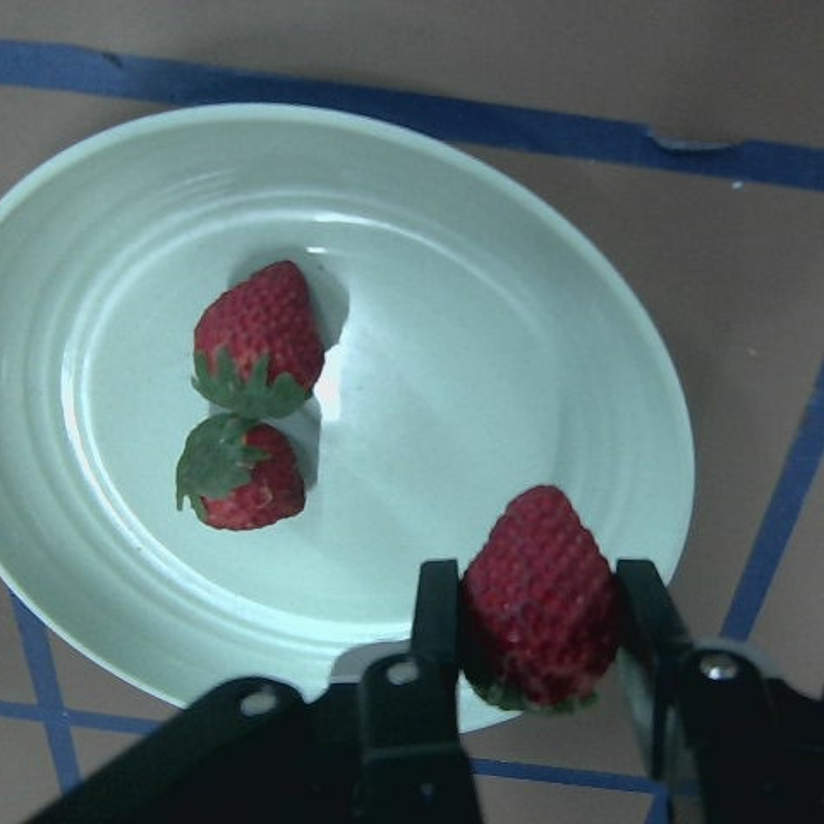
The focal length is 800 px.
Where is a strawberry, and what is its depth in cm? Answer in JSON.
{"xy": [539, 593], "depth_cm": 13.2}
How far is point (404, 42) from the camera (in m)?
0.174
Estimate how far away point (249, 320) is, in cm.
18.4
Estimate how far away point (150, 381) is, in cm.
21.5
